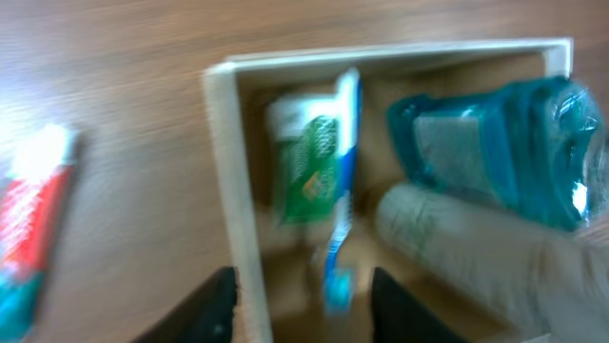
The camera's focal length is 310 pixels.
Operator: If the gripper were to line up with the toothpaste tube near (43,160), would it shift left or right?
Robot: left
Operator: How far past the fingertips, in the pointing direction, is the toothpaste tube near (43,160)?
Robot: 10.3cm
